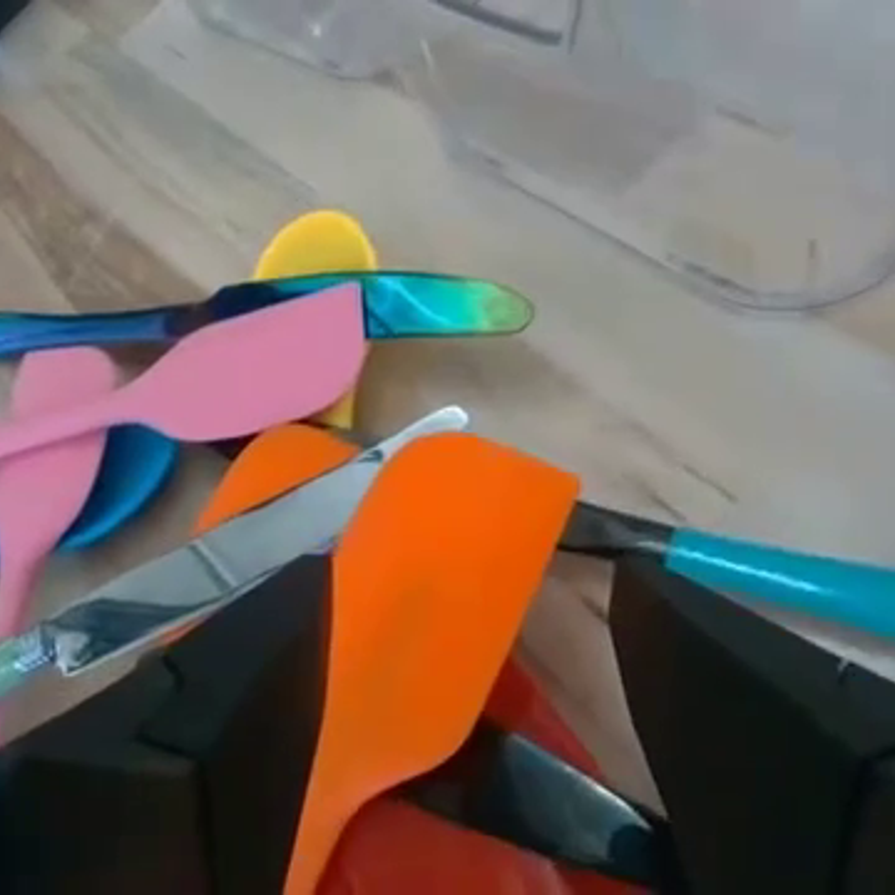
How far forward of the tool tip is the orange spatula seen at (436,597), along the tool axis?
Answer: approximately 0.03 metres
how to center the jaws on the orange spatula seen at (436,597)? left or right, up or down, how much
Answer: left: 0.00 metres, then down: 0.02 metres
